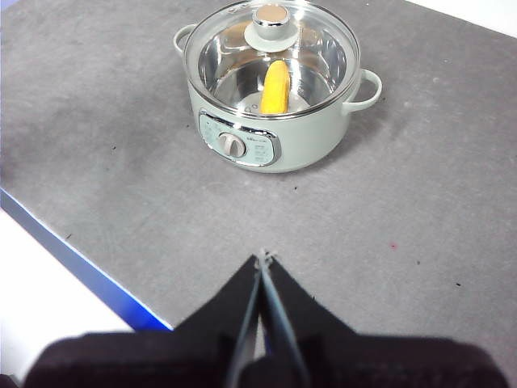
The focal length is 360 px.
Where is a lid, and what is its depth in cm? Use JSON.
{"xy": [232, 48], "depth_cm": 55.9}
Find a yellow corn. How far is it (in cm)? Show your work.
Pixel: (277, 82)
Opposite edges: (264, 86), (289, 89)
Span in pixels = sqrt((289 - 264)^2 + (89 - 86)^2) = 25 px
Physical span ≈ 4.0 cm
Distance = focal length * physical span / span in pixels = 360 * 4.0 / 25 = 57.6 cm
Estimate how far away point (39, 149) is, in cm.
58.6
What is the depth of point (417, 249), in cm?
49.1
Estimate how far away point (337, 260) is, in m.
0.485
